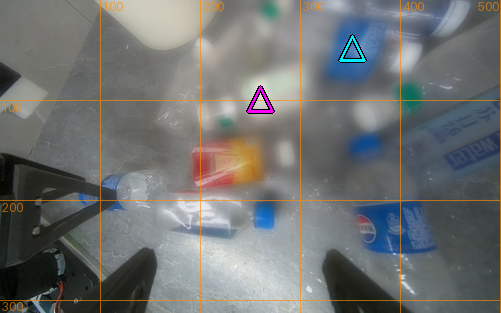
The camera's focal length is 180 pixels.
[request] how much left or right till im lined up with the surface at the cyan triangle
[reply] 13.1 cm to the right
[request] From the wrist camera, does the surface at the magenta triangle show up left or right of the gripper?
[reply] Right
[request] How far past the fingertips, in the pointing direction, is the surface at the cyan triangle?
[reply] 16.5 cm
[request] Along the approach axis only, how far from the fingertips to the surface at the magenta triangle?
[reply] 16.1 cm
